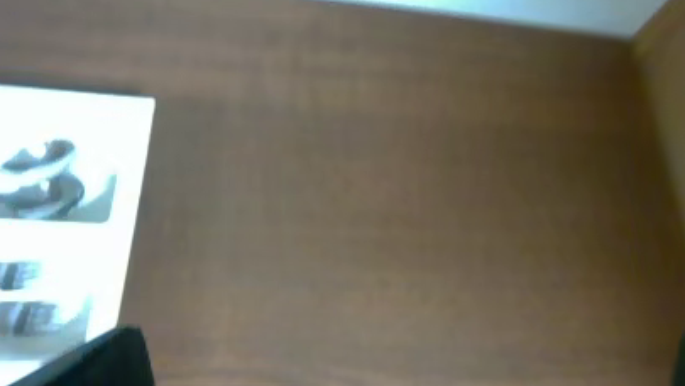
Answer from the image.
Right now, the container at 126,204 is forty-two centimetres from the gripper tips.
